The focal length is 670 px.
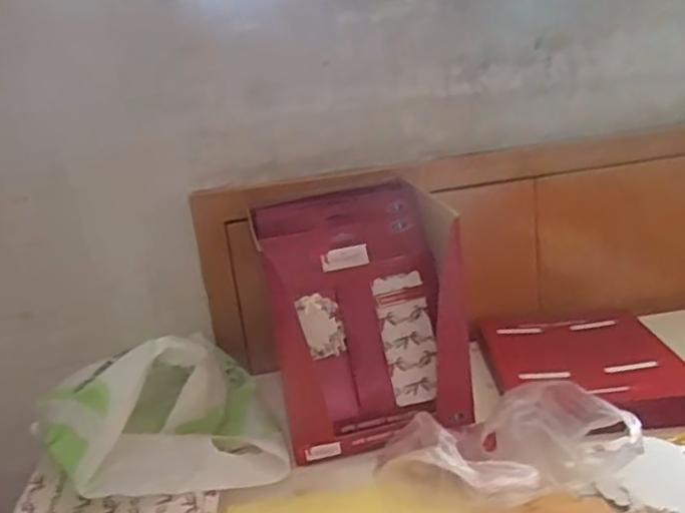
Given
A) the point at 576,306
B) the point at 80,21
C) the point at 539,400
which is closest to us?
the point at 539,400

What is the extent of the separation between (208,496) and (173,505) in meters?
0.035

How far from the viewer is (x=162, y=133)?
86.0 centimetres

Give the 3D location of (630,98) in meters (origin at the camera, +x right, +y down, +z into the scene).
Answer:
(0.418, -0.229, 0.972)

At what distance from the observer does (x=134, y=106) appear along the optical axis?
0.851 metres

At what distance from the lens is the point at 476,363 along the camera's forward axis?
88.6 centimetres

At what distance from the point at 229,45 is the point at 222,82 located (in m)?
0.046

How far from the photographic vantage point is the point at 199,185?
34.38 inches

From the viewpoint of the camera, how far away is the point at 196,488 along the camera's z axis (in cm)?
63.7

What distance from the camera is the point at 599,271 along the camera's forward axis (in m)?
1.031

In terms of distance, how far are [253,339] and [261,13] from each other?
16.57 inches

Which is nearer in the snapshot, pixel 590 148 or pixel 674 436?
pixel 674 436

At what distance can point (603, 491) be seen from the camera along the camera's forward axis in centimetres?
60.9

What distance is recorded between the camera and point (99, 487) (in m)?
0.614

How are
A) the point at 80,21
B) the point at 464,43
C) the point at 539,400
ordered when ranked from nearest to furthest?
the point at 539,400 < the point at 80,21 < the point at 464,43

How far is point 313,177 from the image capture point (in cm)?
86.6

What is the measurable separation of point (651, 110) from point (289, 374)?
2.237 ft

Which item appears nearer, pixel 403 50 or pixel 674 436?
pixel 674 436

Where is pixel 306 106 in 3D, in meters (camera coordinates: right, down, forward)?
(-0.047, -0.196, 0.874)

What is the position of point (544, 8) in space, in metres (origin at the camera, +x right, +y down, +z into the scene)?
(0.268, -0.330, 0.890)

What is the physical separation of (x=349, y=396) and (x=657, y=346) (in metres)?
0.378

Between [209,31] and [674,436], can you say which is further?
[209,31]
